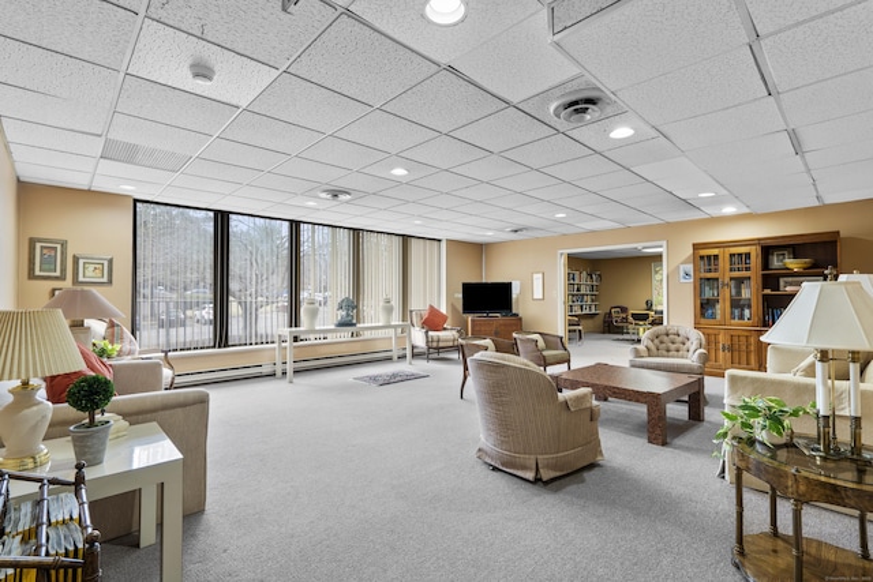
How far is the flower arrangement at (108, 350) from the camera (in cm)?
396.5
